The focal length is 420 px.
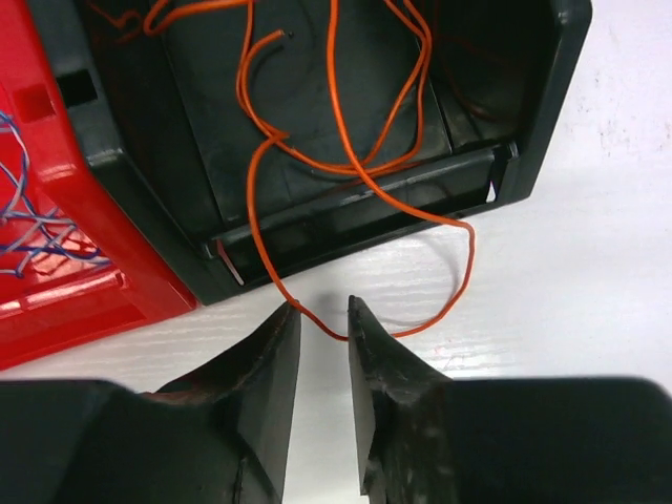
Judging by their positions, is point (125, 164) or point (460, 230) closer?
point (125, 164)

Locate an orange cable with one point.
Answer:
(470, 258)

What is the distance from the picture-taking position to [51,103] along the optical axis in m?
0.085

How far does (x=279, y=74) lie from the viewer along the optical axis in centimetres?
16.0

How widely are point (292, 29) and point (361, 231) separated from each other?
87 millimetres

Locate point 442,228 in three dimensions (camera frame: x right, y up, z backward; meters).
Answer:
(0.044, 0.011, -0.175)

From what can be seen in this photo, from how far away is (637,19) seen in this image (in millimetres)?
179

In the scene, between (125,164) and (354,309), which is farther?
(354,309)

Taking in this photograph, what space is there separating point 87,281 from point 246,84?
0.091 m

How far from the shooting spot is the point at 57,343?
13.2 centimetres

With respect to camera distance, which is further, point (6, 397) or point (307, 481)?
point (307, 481)

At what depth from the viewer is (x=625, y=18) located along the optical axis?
0.179 meters

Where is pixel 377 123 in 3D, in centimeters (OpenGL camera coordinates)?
(1.6, 5.2, -16.5)

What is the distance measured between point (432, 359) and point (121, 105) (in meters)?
0.145

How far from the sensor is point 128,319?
0.434 ft

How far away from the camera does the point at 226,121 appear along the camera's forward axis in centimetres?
15.9

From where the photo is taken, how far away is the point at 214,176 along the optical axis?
158 mm

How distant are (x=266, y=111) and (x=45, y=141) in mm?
88
